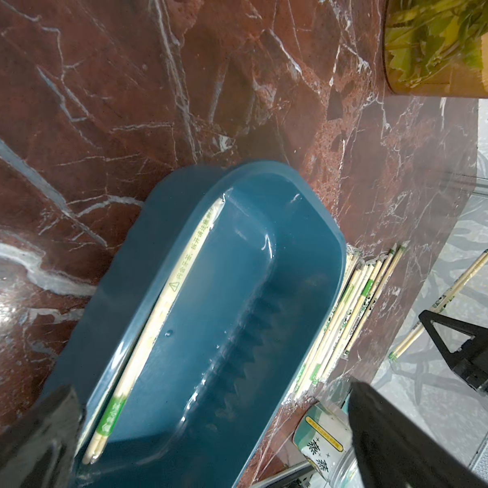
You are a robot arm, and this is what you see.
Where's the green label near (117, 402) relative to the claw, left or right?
Left

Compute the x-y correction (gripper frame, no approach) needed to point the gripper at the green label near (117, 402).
2.5 inches left, 3.4 inches down

